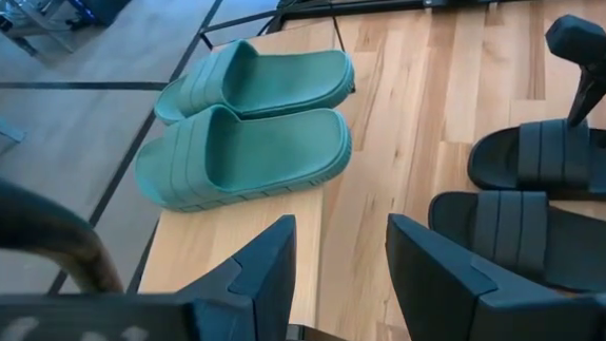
Moving the teal slide at pixel (x=266, y=86) over to the black slide at pixel (x=543, y=155) requires a horizontal shift in the frame to the right.
The black slide at pixel (x=543, y=155) is the target; the vertical direction the teal slide at pixel (x=266, y=86) needs to travel in the image is down.
